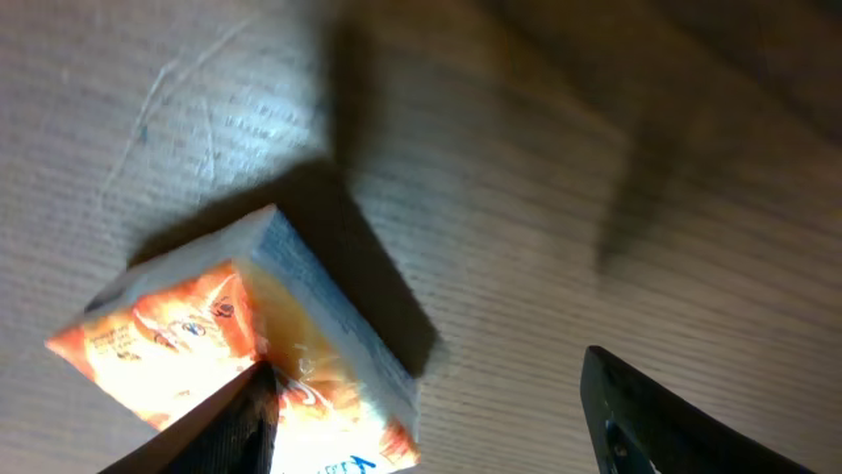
how much up/down does the arm need to go, in the gripper's frame, to face the orange pack straight on

Up 2.4 cm.

What distance separates the orange pack from the camera?

8.4 cm.

Where is the orange pack left-right relative to the gripper fingers, and how far?

Left 3.6 cm.

